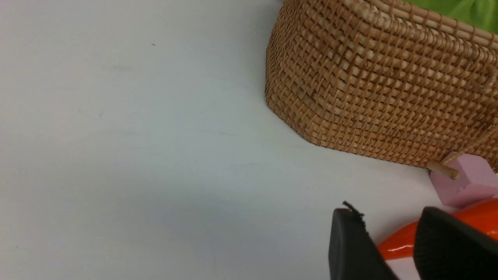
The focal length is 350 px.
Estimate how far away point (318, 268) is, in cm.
22.9
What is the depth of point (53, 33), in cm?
31.3
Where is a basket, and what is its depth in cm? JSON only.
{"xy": [381, 90], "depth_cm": 26.8}
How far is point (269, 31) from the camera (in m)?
0.44
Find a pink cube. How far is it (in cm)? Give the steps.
Position in the image: (460, 191)
Edge pixels: (454, 159), (475, 201)
Size in pixels = sqrt((475 - 454)^2 + (201 - 159)^2) = 47 px
Real size ≈ 3.9 cm
Depth = focal length * real size / size in pixels = 350 * 3.9 / 47 = 29.0 cm
